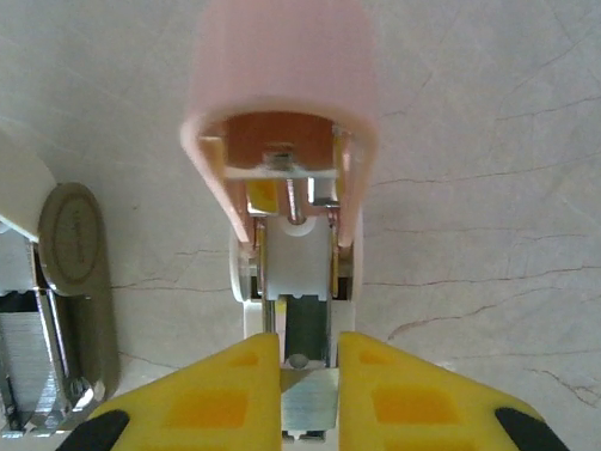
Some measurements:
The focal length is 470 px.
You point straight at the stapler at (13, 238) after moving 6.2 cm left and 1.9 cm up.
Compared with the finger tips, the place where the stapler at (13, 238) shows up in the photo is higher.
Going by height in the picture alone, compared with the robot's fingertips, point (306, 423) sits lower.
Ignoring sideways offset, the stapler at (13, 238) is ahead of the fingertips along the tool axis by 1.5 cm.
